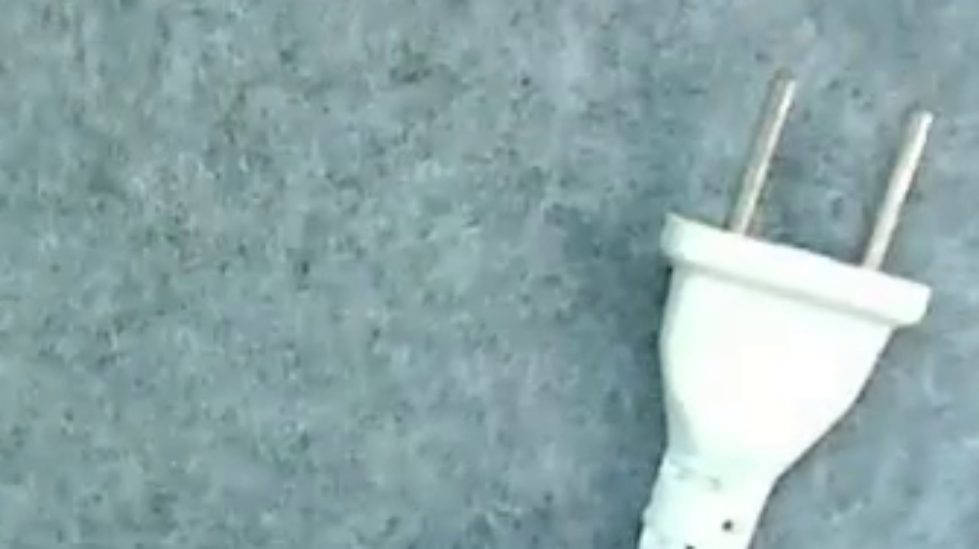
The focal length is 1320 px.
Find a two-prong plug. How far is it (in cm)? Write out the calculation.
Location: (761, 363)
Edges: (657, 341), (878, 362)
Size in pixels = sqrt((878 - 657)^2 + (362 - 341)^2) = 222 px
Physical size: about 2.0 cm
Distance = focal length * physical size / size in pixels = 1320 * 2.0 / 222 = 11.9 cm
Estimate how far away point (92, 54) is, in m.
0.142
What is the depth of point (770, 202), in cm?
13.0
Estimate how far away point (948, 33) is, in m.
0.126
